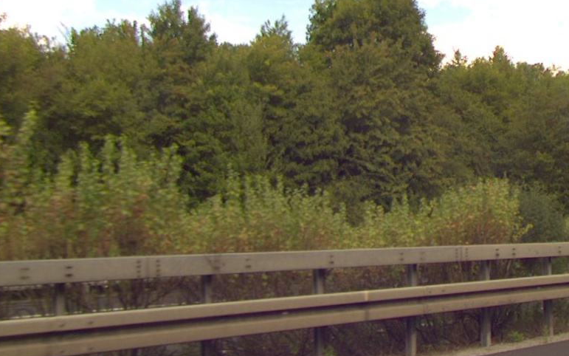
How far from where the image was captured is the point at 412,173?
119 ft

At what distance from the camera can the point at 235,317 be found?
6645 mm

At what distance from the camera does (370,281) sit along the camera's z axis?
28.9ft

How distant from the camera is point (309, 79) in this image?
116 ft

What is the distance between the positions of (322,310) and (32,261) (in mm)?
2709

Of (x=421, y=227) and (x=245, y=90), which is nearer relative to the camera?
(x=421, y=227)

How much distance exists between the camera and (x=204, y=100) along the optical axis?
31.8 meters

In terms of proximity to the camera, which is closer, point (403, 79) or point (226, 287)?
point (226, 287)

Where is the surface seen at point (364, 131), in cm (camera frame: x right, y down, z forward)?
(421, -231, 3775)

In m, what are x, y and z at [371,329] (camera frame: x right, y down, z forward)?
(1.27, 2.11, 10.47)

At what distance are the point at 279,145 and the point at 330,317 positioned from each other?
27.1m

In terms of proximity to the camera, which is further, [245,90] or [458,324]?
[245,90]

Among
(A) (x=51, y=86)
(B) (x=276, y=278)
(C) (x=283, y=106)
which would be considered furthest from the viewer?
(C) (x=283, y=106)

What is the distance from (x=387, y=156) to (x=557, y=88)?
19972 millimetres

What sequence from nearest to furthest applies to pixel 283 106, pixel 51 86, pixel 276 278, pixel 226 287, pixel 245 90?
1. pixel 226 287
2. pixel 276 278
3. pixel 51 86
4. pixel 245 90
5. pixel 283 106

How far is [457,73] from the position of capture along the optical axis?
5286 cm

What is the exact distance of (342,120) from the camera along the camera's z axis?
3794cm

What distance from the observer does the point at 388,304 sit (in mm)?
7628

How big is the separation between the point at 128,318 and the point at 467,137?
133 feet

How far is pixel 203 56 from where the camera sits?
34324 millimetres

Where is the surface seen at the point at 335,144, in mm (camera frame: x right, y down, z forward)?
(2493, -1550, 35049)

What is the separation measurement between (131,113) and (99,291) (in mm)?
22036

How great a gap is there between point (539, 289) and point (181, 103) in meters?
24.6
